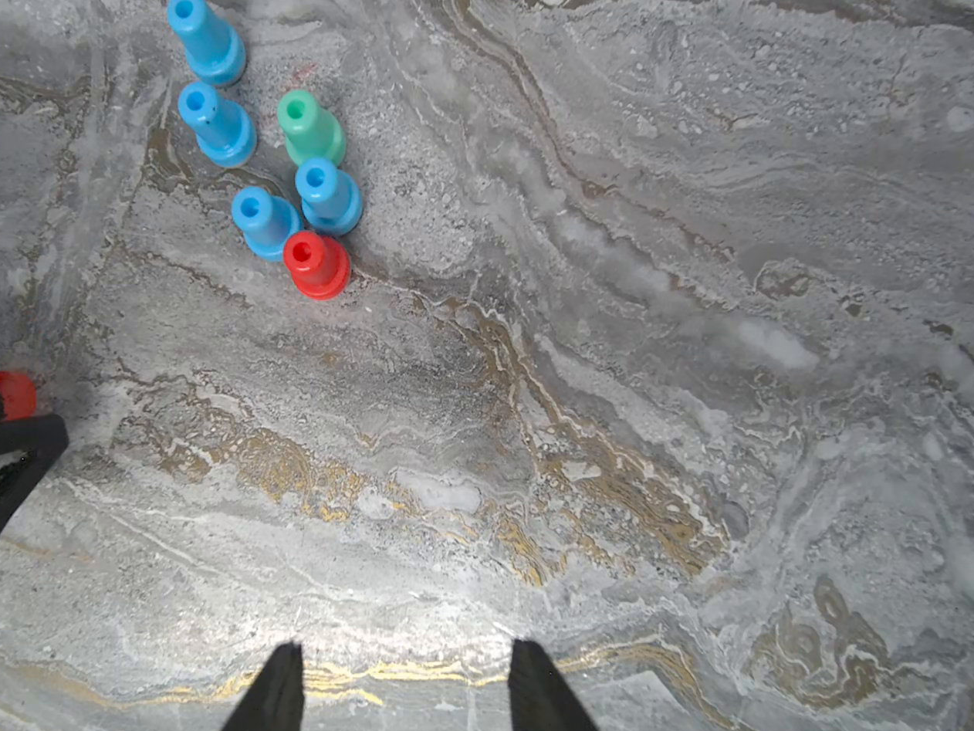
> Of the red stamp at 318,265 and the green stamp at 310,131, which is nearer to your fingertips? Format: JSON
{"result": "red stamp"}
